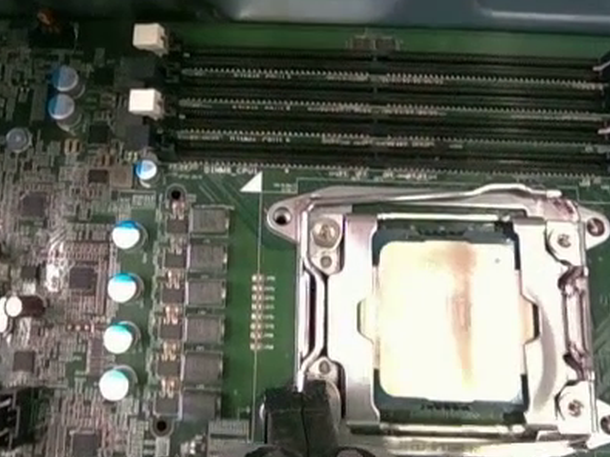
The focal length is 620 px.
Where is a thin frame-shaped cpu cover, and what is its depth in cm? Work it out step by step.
Pixel: (334, 224)
Opposite edges: (298, 326), (590, 323)
Apparent size = √((590 − 298)² + (326 − 323)²) = 292 px
Real size ≈ 8.3 cm
Depth = focal length × real size ÷ apparent size = 620 × 8.3 ÷ 292 = 17.6 cm
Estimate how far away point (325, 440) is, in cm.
12.5
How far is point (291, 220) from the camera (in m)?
0.18
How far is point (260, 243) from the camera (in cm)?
18.2
